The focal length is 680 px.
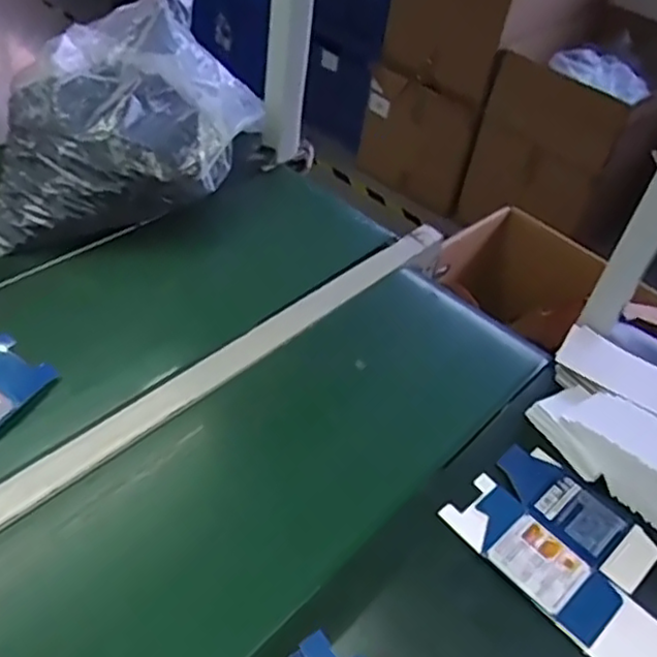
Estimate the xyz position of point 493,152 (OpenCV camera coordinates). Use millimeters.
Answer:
(449, -479, 1853)

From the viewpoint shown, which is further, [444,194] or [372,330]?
[444,194]

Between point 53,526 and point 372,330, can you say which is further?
point 372,330

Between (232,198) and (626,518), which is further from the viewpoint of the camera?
(232,198)

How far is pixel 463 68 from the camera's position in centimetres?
175.7

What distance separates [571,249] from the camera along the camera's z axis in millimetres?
1330

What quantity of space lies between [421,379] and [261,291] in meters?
0.394

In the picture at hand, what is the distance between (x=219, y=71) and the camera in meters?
0.997

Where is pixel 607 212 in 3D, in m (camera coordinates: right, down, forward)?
(0.746, -0.310, 1.807)

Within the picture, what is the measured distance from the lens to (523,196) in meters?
1.886

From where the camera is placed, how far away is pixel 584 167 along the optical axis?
1755mm

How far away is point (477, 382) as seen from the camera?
85.0cm

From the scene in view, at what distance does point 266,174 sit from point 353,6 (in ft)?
3.643

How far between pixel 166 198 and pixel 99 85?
0.582ft

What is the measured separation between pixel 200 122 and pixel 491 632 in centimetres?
69.4

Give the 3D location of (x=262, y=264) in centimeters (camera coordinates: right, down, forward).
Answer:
(-10.6, -10.4, 112.0)

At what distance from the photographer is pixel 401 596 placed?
2.072ft

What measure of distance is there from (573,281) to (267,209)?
613mm

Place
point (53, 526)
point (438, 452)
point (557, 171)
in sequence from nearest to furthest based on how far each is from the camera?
point (53, 526) → point (438, 452) → point (557, 171)

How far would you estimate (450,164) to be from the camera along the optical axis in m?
1.935

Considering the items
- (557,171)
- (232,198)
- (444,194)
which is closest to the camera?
(232,198)

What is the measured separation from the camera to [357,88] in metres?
2.057

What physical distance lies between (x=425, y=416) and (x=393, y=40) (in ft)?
4.640
